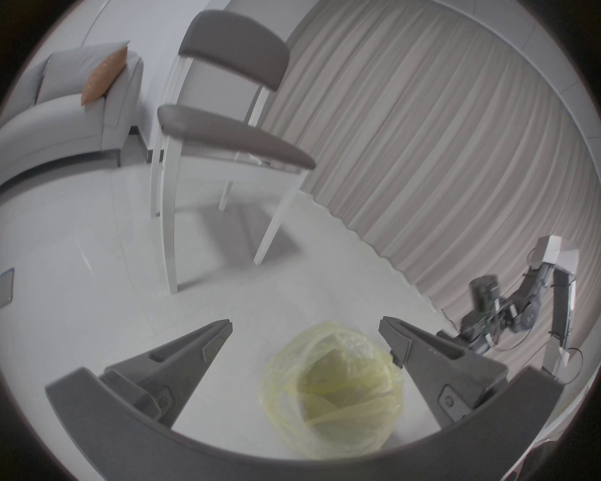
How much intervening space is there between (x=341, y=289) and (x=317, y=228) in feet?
1.670

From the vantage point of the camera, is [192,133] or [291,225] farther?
[291,225]

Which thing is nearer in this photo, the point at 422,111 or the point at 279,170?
the point at 279,170

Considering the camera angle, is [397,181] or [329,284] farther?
[397,181]

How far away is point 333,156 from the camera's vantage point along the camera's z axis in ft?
4.604

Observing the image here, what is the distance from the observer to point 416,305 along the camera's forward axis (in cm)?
106.8

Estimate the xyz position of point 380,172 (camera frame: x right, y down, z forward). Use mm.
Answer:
(679, -584, 1225)

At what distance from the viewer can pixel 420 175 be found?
1.048m

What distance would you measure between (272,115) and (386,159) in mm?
1319

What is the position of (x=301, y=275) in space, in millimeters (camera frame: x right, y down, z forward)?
(6, 158, 727)

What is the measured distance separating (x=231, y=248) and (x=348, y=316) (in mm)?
588

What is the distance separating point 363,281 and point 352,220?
2.118ft

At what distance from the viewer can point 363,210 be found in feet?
4.429

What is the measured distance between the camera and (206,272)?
50.4cm

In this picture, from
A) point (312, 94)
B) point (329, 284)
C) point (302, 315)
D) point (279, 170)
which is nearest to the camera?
point (279, 170)

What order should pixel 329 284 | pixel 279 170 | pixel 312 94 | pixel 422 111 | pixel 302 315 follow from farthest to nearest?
pixel 312 94 > pixel 422 111 > pixel 329 284 > pixel 302 315 > pixel 279 170

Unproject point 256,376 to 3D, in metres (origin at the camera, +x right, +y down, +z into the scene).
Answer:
(-0.117, 0.364, 0.348)

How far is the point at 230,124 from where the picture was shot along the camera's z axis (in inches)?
12.74

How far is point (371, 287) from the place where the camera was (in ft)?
3.066

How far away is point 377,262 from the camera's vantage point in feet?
4.105

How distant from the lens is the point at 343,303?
28.31 inches

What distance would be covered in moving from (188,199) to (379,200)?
138.9cm

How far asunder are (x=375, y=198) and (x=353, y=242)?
42.7 centimetres
